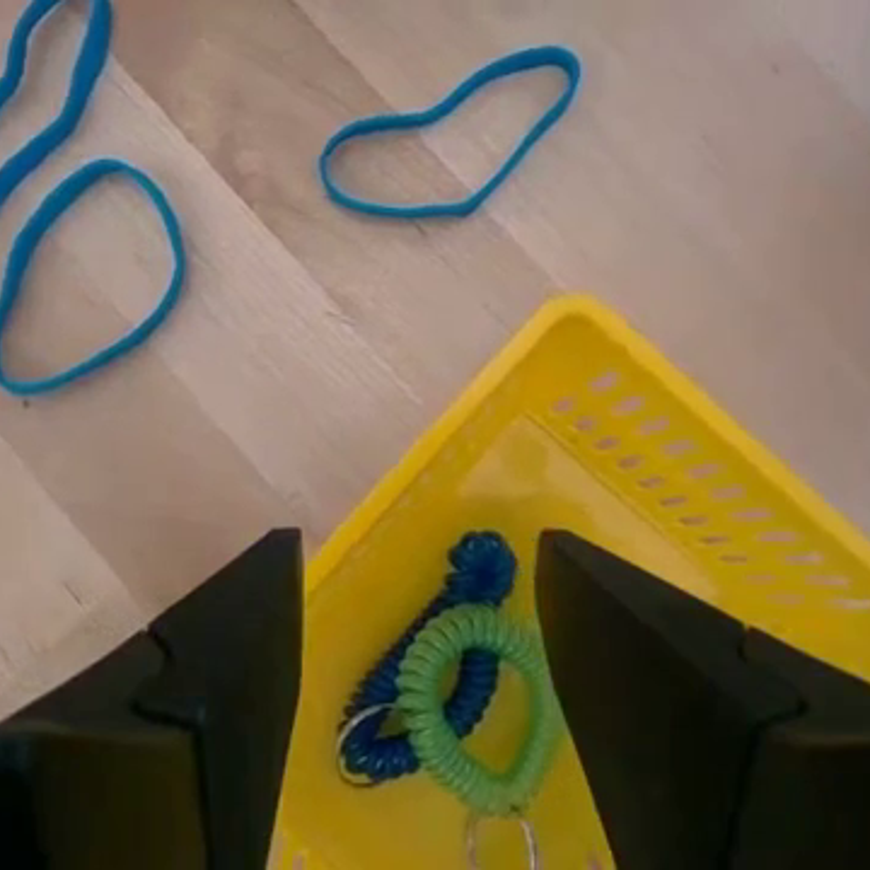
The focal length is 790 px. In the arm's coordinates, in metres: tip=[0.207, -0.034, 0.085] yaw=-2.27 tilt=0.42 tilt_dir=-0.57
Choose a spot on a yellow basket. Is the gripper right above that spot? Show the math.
Yellow basket: at (723, 523)
Going straight down, the gripper lands at: (418, 523)
Error right in the image ≈ 0.070 m
Error up in the image ≈ 0.002 m
Image right, in the arm's axes = (cos(yaw), sin(yaw)) = (cos(-2.27), sin(-2.27)) = (-0.644, -0.765)
Image up, in the arm's axes = (-sin(yaw), cos(yaw)) = (0.765, -0.644)
Move = error right × image right + error up × image up = 0.070 × (-0.644, -0.765) + 0.002 × (0.765, -0.644) = (-0.044, -0.055) m
Target = tip + move = (0.207, -0.034) + (-0.044, -0.055) = (0.163, -0.089) m
Length of the move = √((-0.044)² + (-0.055)²) = 0.070 m
Lined up (within 0.02 m)? 0.070 ≥ 0.02, so no
